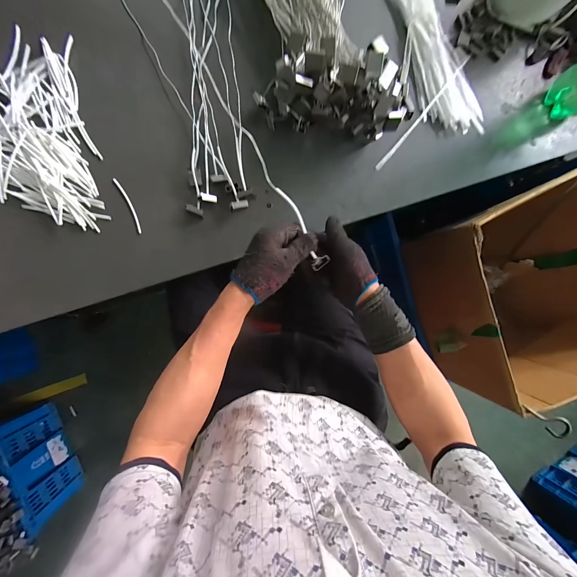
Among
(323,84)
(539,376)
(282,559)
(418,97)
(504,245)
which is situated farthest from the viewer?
(504,245)

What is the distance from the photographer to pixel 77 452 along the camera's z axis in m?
1.306

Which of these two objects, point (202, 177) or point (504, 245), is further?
point (504, 245)

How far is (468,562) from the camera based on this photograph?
0.204m

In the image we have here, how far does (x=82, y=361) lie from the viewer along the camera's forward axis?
1.318 metres

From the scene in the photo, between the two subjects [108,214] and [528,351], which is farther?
[528,351]

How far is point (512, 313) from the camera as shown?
3.277ft

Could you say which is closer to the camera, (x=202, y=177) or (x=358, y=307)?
(x=358, y=307)

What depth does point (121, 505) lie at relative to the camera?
26.3 centimetres

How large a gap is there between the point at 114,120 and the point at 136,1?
263mm

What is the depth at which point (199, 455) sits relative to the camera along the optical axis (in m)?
0.405

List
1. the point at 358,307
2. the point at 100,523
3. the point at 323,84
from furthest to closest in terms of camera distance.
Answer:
the point at 323,84 > the point at 358,307 > the point at 100,523

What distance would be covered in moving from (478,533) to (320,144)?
2.185 feet

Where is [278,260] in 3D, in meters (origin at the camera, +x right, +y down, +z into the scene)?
(-0.013, -0.037, 0.371)

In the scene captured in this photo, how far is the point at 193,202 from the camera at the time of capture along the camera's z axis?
1.848 ft

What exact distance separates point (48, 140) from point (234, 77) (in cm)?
39.0

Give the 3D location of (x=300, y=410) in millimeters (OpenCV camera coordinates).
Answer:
(17, 173, 393)

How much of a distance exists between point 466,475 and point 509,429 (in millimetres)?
1436

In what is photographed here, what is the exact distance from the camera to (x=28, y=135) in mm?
530

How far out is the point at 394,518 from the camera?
234 mm

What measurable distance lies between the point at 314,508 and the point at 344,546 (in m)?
0.042

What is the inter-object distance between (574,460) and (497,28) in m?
2.061

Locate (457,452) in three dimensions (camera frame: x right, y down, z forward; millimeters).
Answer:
(210, 203, 342)
